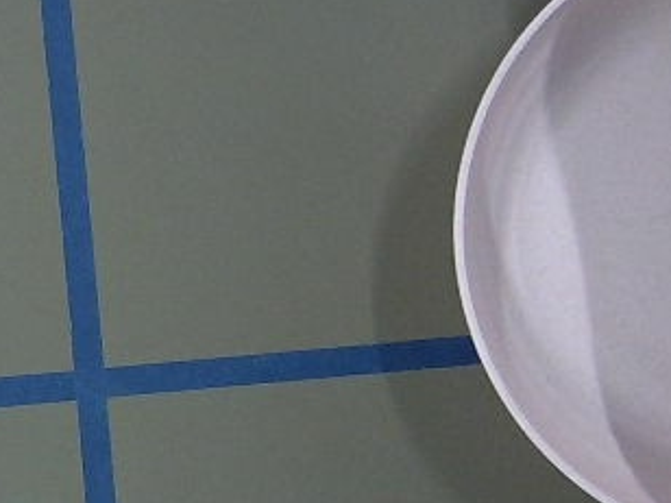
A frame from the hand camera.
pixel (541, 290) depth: 35.2 centimeters
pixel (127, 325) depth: 34.1 centimeters
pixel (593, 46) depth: 34.8 centimeters
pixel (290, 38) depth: 34.5 centimeters
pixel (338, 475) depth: 35.1 centimeters
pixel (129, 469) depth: 34.2 centimeters
